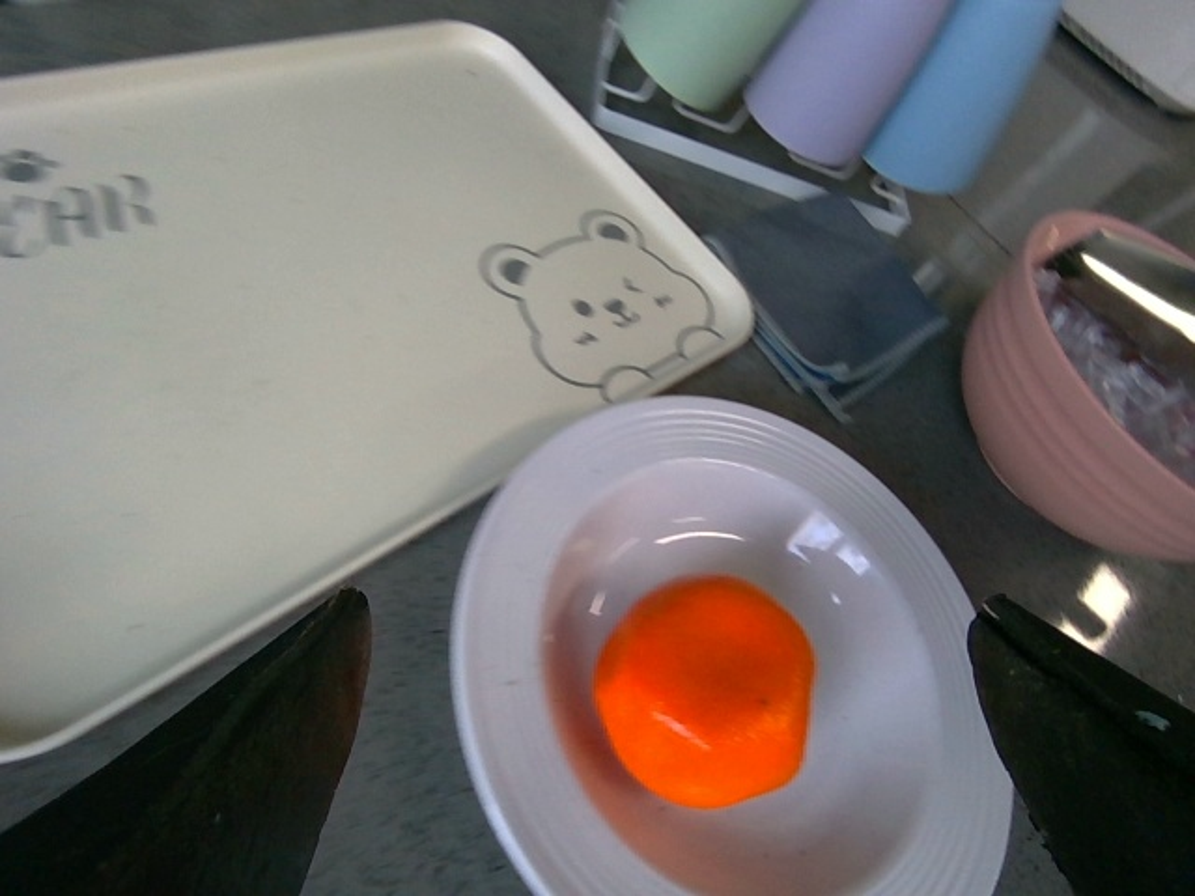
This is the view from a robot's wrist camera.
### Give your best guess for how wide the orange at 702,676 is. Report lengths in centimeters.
Around 7.4cm

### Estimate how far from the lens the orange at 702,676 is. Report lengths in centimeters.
Around 23.1cm

